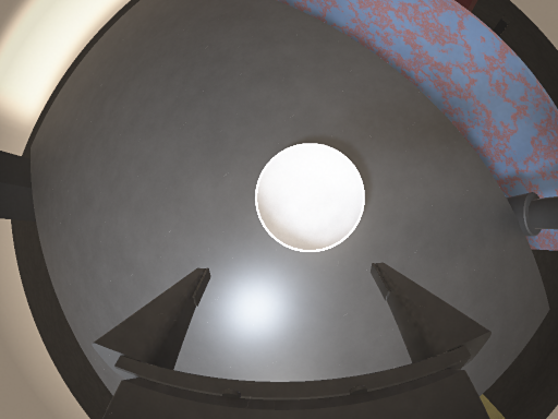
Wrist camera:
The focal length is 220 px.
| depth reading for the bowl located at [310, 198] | 33.7 cm. |
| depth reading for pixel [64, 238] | 46.1 cm. |
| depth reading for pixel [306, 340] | 32.1 cm. |
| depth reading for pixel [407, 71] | 51.1 cm. |
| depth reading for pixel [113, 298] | 40.1 cm. |
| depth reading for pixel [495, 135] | 37.0 cm. |
